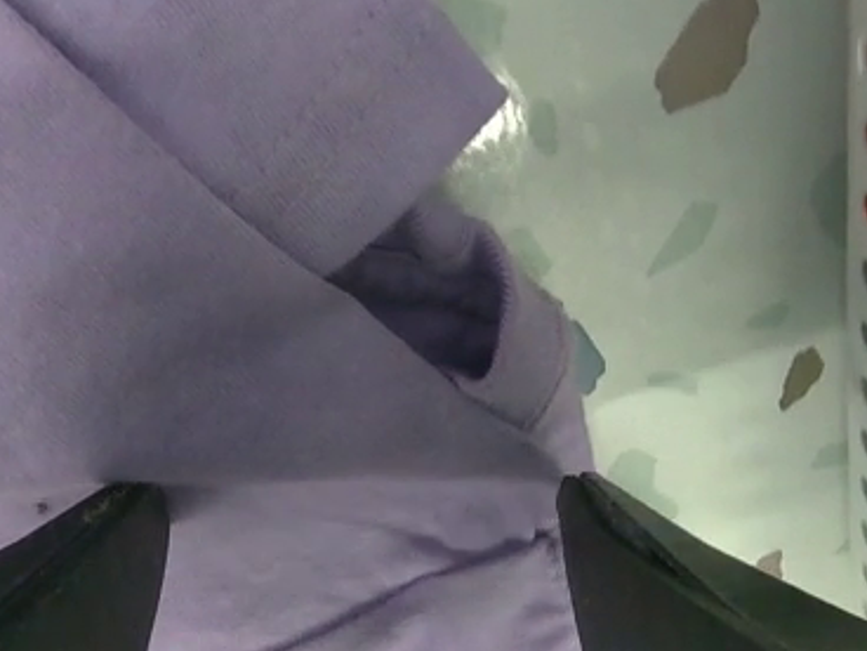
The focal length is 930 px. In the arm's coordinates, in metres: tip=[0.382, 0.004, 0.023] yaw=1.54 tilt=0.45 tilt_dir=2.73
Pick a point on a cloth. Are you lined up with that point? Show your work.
Cloth: pixel (67, 156)
Spot straight below the gripper: (358, 492)
Error right in the image ≈ -0.038 m
Error up in the image ≈ 0.055 m
Image right, in the arm's axes = (cos(yaw), sin(yaw)) = (cos(1.54), sin(1.54)) = (0.031, 1.000)
Image up, in the arm's axes = (-sin(yaw), cos(yaw)) = (-1.000, 0.031)
Move = error right × image right + error up × image up = -0.038 × (0.031, 1.000) + 0.055 × (-1.000, 0.031) = (-0.056, -0.036) m
Goal = tip + move = (0.382, 0.004) + (-0.056, -0.036) = (0.326, -0.032) m
Length of the move = √((-0.056)² + (-0.036)²) = 0.067 m
Lined up (within 0.02 m)? 0.067 ≥ 0.02, so no
